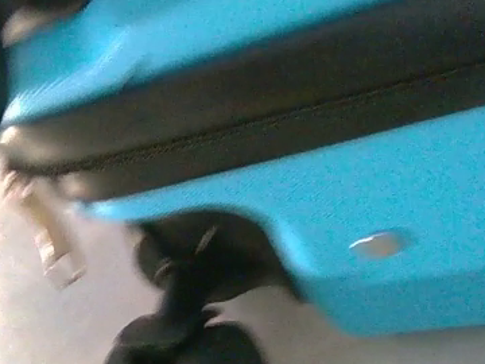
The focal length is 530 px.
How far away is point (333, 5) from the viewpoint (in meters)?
0.107

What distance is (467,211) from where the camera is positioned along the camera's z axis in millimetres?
136

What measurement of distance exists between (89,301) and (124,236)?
4.8 cm

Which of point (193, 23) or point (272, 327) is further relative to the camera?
point (272, 327)

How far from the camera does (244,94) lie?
116 millimetres

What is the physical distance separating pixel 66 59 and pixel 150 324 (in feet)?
0.299

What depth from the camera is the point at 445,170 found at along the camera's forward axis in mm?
127

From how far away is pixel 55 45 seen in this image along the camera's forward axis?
12.3 centimetres

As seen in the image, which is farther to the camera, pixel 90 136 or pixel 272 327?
pixel 272 327

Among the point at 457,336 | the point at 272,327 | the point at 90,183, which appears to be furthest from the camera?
the point at 272,327

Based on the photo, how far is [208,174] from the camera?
0.425 ft

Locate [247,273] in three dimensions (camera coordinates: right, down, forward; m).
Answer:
(0.001, 0.034, 0.197)

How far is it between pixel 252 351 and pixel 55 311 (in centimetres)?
16.0

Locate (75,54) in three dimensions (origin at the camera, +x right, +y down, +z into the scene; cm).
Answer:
(-3.8, -2.9, 12.1)

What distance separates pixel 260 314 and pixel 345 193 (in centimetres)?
11.8

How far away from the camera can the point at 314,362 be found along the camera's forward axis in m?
0.209

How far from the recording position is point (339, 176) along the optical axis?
12.9 cm

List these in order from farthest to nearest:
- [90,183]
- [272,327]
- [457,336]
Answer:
[272,327]
[457,336]
[90,183]

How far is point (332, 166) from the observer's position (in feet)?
0.417

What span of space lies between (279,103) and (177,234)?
84 mm

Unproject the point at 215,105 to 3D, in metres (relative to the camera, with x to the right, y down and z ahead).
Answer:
(-0.006, -0.017, 0.119)

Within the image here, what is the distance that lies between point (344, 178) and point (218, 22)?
0.046 m

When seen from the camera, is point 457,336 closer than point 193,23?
No
